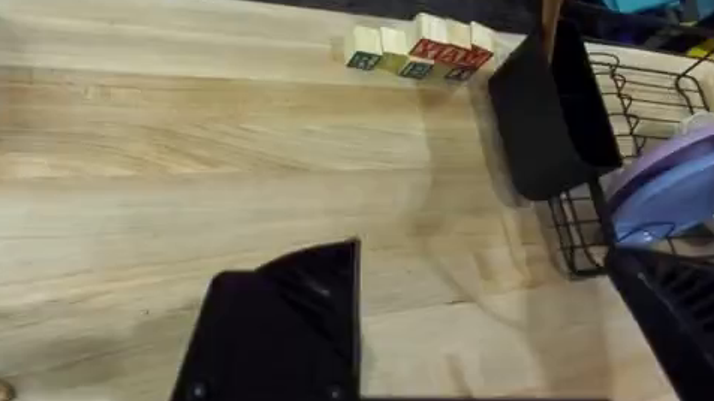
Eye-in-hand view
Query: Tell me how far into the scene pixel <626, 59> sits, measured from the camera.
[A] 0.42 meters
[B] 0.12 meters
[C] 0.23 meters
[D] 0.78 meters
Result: D
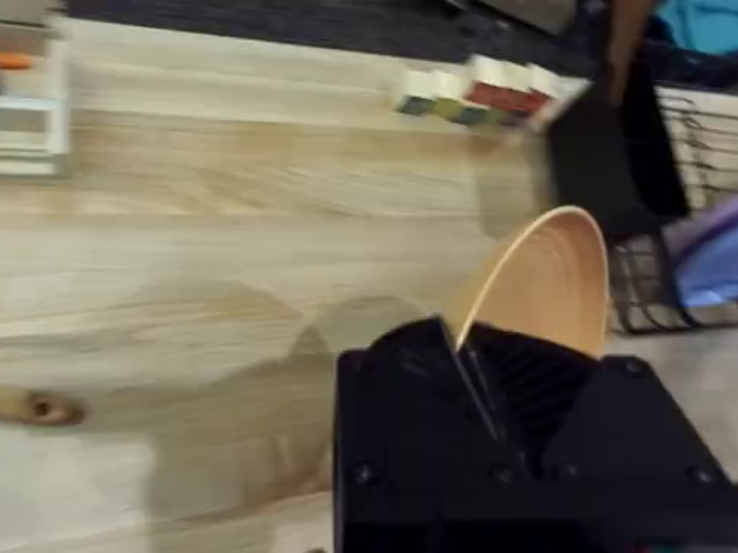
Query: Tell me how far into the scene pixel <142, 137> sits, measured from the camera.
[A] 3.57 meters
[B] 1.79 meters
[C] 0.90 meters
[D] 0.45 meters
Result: D
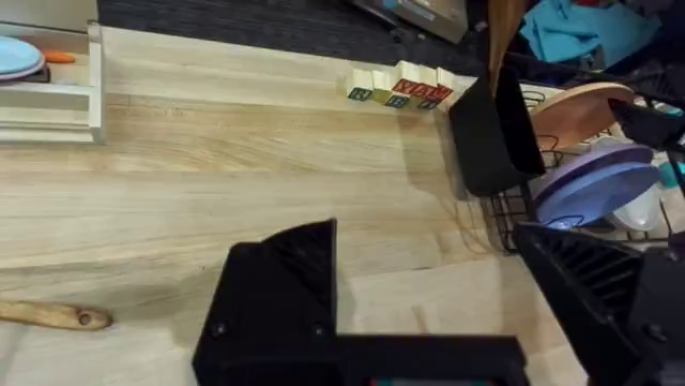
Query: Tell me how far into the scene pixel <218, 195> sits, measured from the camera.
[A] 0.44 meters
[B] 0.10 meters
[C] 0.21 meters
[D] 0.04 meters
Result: A
